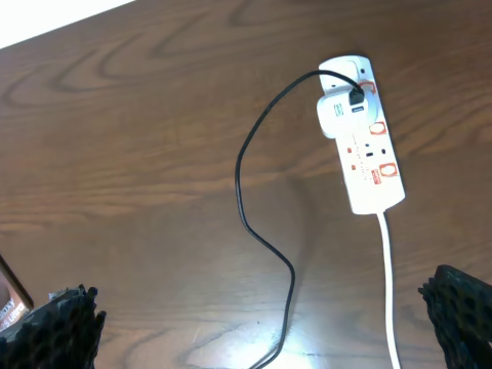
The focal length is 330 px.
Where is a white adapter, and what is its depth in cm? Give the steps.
Location: (352, 117)
Endpoints: (335, 57), (379, 212)
Apparent span = √((379 - 335)² + (212 - 57)²) = 161 px
Physical span ≈ 20.7 cm
Depth = focal length · physical span / apparent span = 330 · 20.7 / 161 = 42.4 cm
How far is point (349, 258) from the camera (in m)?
0.429
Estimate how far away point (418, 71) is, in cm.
43.6
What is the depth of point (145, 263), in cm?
49.7
